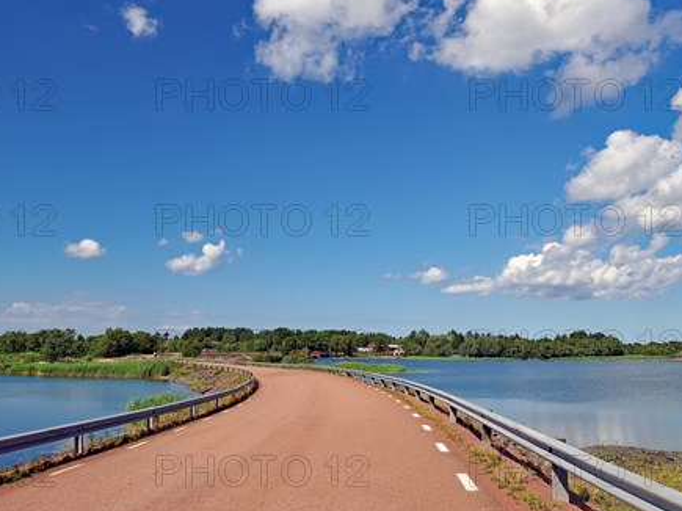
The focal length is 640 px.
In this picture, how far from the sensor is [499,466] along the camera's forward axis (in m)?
10.6

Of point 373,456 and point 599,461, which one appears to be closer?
point 599,461

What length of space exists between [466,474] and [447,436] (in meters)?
4.75

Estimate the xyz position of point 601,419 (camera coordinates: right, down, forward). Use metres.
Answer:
(12.61, 8.02, 31.58)

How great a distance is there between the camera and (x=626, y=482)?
5.94 m

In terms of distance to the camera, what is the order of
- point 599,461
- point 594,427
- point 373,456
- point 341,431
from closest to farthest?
1. point 599,461
2. point 373,456
3. point 341,431
4. point 594,427

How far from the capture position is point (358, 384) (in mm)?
36714

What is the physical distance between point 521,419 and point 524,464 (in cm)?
1836

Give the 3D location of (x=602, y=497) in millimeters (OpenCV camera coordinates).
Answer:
(3458, 3223, 8589)

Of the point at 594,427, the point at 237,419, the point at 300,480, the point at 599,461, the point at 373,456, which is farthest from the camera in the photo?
the point at 594,427

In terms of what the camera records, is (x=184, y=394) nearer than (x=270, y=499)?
No

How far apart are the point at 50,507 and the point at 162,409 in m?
8.86

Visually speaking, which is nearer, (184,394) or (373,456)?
(373,456)

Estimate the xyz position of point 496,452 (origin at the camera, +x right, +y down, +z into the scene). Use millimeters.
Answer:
(2951, 3777, 12287)

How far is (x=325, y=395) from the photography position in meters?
27.2

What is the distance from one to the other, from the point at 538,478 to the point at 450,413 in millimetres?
7981

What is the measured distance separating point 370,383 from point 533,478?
28683 millimetres

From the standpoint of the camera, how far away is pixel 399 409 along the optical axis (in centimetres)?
2096

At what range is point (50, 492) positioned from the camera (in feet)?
28.1

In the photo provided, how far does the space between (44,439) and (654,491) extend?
391 inches

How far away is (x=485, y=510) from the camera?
743 cm

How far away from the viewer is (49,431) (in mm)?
11355

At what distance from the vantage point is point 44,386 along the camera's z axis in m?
58.8
